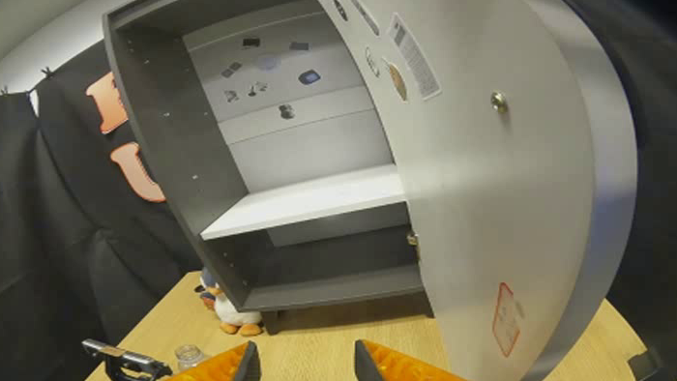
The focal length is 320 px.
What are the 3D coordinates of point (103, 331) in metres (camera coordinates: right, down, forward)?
(-1.098, 0.724, 0.984)

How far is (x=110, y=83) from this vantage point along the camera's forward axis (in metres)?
0.901

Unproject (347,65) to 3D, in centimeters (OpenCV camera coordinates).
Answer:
(3.5, -39.4, 79.1)

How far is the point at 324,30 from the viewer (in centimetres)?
75.4

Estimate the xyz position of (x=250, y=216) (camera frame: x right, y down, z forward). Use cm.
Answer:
(-18.2, 5.8, 61.6)

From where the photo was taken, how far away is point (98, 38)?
34.92 inches

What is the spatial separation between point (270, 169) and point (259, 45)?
0.405 m

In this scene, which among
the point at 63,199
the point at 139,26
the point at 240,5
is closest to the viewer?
the point at 139,26

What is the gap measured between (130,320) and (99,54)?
1.376 meters

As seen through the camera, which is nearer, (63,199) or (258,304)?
(258,304)

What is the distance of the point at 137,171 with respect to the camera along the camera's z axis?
0.980 meters

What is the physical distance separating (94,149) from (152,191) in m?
0.345

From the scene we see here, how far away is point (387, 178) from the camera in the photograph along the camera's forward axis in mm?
715

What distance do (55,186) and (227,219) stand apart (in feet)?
3.241

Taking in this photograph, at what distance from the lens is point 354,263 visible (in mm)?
743

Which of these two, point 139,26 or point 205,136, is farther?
point 205,136

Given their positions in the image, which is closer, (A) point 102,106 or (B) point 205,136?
(B) point 205,136

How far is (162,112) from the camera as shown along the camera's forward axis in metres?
0.525

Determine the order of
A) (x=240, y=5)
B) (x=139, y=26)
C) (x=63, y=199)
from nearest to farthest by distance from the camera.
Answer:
(x=139, y=26) → (x=240, y=5) → (x=63, y=199)

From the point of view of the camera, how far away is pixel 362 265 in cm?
72.5

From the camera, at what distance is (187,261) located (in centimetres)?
108.0

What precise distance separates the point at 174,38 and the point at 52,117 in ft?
2.741

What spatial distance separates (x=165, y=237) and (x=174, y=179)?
68.8cm
